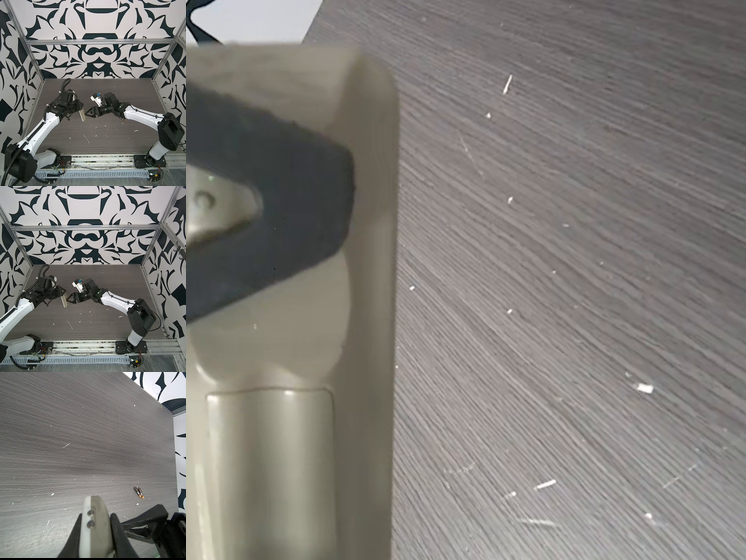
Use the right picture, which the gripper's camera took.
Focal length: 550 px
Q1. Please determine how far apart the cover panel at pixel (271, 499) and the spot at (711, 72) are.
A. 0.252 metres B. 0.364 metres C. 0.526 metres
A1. A

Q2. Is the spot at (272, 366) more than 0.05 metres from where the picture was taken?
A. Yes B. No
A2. A

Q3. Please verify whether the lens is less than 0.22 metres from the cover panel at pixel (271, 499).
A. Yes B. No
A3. A

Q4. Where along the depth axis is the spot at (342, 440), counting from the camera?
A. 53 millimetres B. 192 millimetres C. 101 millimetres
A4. C

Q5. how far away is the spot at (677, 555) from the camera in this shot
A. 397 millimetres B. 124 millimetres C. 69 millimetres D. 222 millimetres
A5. D

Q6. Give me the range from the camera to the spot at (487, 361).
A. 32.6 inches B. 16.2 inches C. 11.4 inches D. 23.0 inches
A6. C

